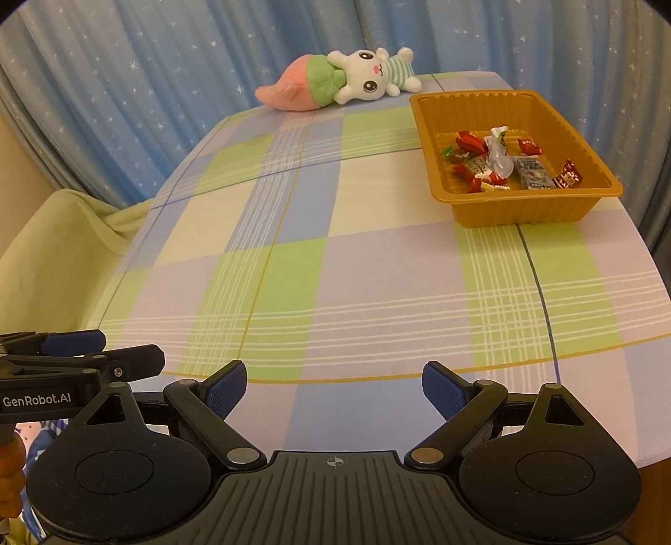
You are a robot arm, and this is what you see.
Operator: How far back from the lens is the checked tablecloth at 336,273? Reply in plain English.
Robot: Somewhere near 32.9cm.
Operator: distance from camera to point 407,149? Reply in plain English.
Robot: Point 407,149 sits about 43.5cm away.
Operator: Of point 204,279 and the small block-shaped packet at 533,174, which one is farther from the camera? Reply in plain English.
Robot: Looks like point 204,279.
